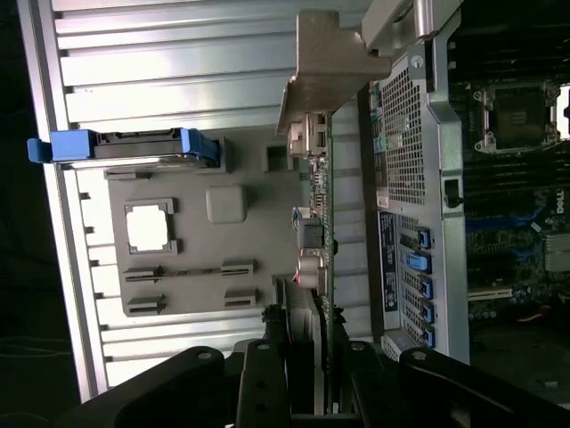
What's the camera depth reading for the bracket at pixel (329, 53)?
A: 0.092 m B: 0.339 m C: 0.177 m
Answer:
A: 0.092 m
Estimate the distance that separates the spot at pixel (77, 248) and the bracket at pixel (329, 53).
A: 0.826 m B: 0.418 m
Answer:
B: 0.418 m
Guess how far the spot at pixel (73, 21) is from the lens.
A: 0.760 m B: 0.388 m
Answer:
B: 0.388 m
What's the camera depth reading for the spot at pixel (438, 226)?
A: 0.448 m B: 0.255 m
Answer:
B: 0.255 m
From where this photo was taken, how far away is the spot at pixel (235, 45)?
A: 0.097 m B: 0.392 m C: 0.789 m D: 0.195 m
Answer:
B: 0.392 m
How far off is the spot at pixel (125, 176) from whoever took this picture?
A: 0.215 m B: 0.361 m
Answer:
B: 0.361 m
How far from the camera would you say the spot at pixel (546, 227) is?
A: 0.406 m B: 0.082 m C: 0.140 m D: 0.238 m
Answer:
A: 0.406 m
